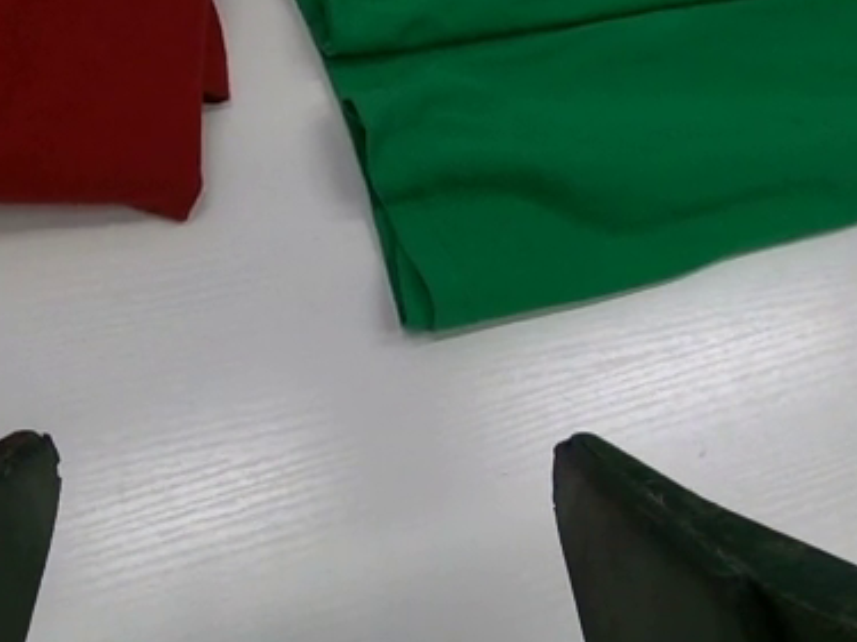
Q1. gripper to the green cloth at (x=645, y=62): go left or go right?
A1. Right

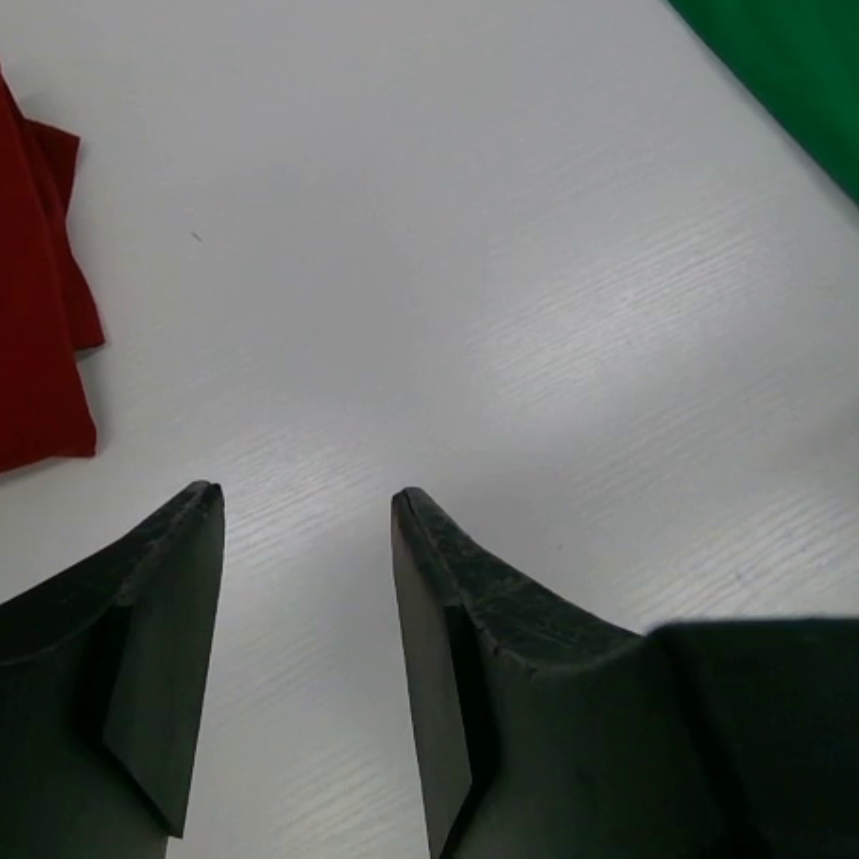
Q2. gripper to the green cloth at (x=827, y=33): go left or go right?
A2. Right

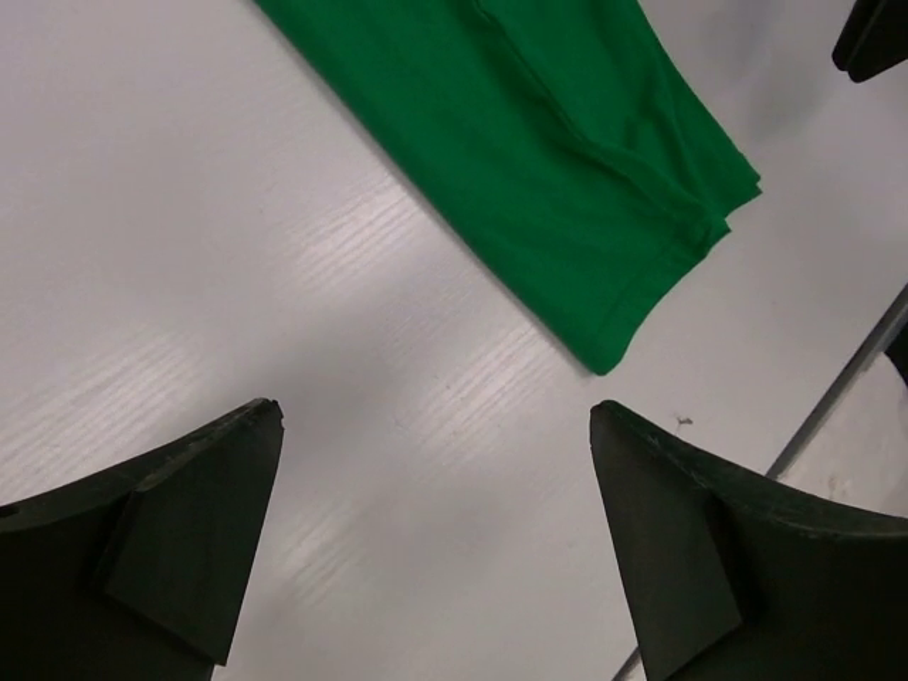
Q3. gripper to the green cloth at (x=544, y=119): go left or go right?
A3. Right

